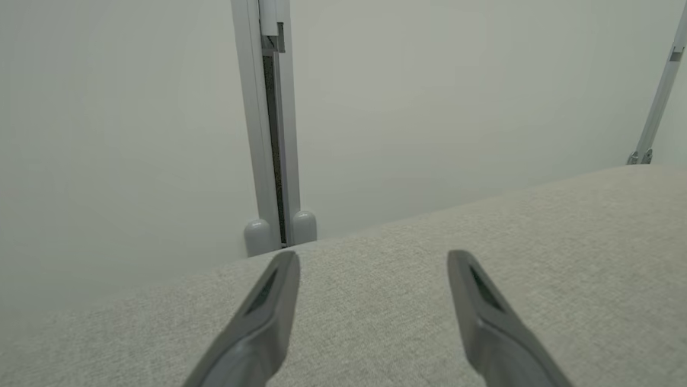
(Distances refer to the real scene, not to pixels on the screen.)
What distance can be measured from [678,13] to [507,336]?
1172mm

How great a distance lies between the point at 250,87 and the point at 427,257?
363mm

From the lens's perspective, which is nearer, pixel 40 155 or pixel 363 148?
pixel 40 155

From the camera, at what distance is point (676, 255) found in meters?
0.249

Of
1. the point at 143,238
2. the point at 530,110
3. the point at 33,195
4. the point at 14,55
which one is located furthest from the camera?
the point at 530,110

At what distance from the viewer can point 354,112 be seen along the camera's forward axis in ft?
1.929

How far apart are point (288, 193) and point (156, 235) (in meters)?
0.189

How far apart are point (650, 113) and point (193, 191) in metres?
1.086

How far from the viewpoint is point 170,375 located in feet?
0.552

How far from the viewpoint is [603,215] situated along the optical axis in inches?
12.71

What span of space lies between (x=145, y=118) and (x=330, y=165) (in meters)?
0.253

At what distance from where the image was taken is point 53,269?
1.568 ft

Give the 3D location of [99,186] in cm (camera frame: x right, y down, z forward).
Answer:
(-29.0, -0.7, 47.2)

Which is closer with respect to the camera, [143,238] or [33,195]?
[33,195]

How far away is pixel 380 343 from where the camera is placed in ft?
0.578

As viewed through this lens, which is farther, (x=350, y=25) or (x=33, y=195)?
(x=350, y=25)

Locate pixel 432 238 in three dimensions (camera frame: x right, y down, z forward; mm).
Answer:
(71, 35, 289)

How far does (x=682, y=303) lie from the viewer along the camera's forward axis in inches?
7.60

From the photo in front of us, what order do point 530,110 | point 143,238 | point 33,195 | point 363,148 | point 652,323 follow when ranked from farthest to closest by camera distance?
point 530,110 > point 363,148 > point 143,238 > point 33,195 > point 652,323

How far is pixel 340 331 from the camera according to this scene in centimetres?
18.7

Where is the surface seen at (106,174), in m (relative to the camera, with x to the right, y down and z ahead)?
(-0.281, -0.021, 0.472)

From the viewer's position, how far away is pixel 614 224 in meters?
0.305

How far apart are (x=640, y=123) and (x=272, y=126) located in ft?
3.193
